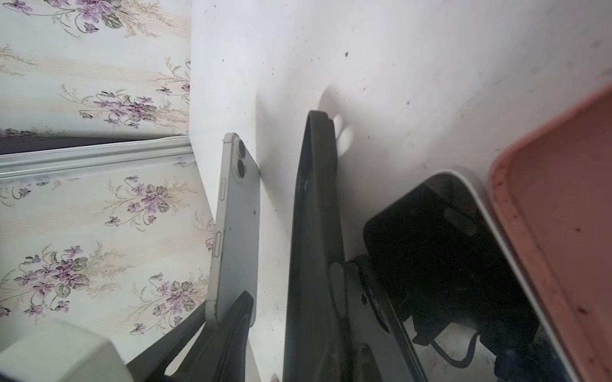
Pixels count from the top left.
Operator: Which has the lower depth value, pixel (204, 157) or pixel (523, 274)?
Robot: pixel (523, 274)
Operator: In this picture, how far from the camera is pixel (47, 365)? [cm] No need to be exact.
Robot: around 10 cm
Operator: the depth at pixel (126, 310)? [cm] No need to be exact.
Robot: around 61 cm
